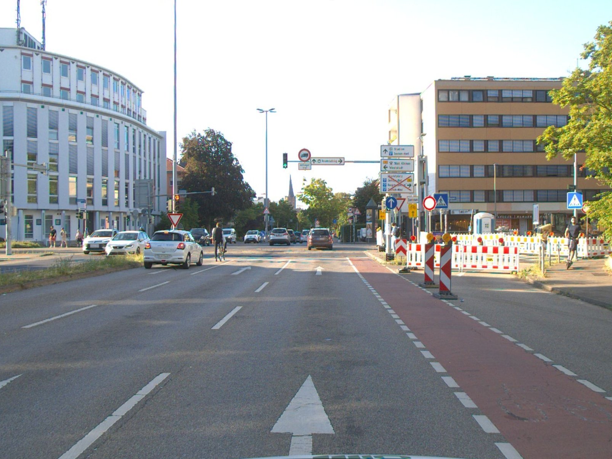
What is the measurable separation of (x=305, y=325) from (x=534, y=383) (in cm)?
446

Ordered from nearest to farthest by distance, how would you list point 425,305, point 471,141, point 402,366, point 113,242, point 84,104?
point 402,366 < point 425,305 < point 113,242 < point 471,141 < point 84,104

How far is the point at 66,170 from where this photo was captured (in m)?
74.4

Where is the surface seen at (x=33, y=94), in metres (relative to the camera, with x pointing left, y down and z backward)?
(31.81, -15.04, -73.29)

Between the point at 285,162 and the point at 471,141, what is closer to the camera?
the point at 285,162

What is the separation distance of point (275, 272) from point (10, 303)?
1113 centimetres

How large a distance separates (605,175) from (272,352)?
55.9ft

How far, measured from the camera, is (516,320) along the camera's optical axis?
10934 mm

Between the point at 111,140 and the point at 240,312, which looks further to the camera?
the point at 111,140

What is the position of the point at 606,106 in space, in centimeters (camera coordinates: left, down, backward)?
(-1134, -442, -2288)

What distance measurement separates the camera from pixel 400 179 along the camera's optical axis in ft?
115

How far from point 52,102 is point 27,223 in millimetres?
13698

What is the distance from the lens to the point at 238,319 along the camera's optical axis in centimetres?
1079

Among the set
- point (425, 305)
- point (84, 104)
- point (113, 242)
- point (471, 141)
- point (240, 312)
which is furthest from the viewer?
point (84, 104)

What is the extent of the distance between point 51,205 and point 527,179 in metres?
56.0

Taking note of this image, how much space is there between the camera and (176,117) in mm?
34588

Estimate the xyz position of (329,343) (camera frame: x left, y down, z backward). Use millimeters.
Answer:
(-323, 1489, -8494)

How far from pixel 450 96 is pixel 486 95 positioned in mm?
4340

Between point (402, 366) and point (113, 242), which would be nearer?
point (402, 366)

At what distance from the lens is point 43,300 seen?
45.3 feet

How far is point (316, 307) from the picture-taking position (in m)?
12.5

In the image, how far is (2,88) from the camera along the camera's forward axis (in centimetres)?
7168

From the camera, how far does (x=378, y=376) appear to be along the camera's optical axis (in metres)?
6.73
